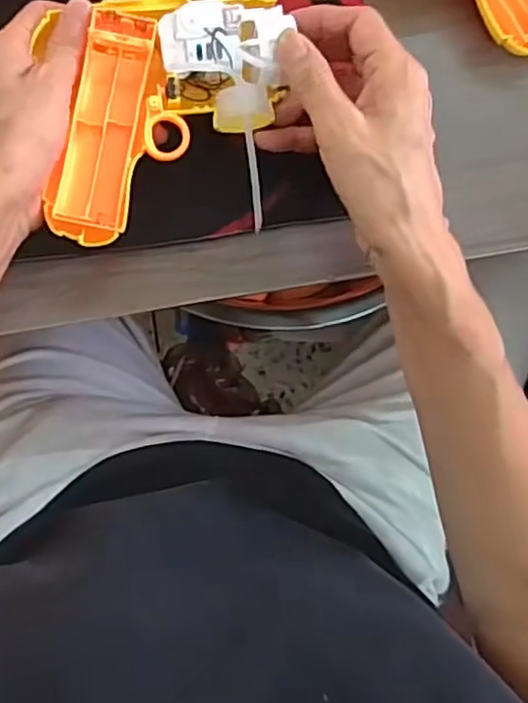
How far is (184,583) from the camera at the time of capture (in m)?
0.28

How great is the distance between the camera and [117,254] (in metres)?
0.36

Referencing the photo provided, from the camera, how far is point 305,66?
30.8 cm

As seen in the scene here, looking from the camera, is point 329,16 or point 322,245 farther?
point 322,245

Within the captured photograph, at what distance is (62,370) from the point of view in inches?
20.48

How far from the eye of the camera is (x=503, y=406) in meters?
0.32

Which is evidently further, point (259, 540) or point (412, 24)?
point (412, 24)

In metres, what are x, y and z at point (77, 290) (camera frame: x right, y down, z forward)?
(-0.107, -0.036, 0.363)

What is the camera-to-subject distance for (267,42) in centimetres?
31.5

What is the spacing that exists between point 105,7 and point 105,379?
29.0 cm

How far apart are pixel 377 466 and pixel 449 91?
25.9 centimetres

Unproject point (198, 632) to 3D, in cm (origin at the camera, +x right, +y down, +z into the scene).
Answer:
(-2.5, 10.0, 24.8)

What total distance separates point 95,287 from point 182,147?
0.309ft

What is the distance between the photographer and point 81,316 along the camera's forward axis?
36.7cm

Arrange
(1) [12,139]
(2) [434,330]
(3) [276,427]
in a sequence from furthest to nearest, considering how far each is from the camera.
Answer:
(3) [276,427]
(2) [434,330]
(1) [12,139]

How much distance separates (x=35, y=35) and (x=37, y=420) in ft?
0.90

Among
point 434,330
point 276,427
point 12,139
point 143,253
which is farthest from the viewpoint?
point 276,427

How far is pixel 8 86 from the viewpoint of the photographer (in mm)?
292

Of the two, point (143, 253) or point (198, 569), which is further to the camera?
point (143, 253)

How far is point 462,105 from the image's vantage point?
1.259ft

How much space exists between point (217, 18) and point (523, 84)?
0.18m

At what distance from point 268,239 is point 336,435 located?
185 millimetres

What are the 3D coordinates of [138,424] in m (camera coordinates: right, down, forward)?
(-0.094, 0.051, 0.485)
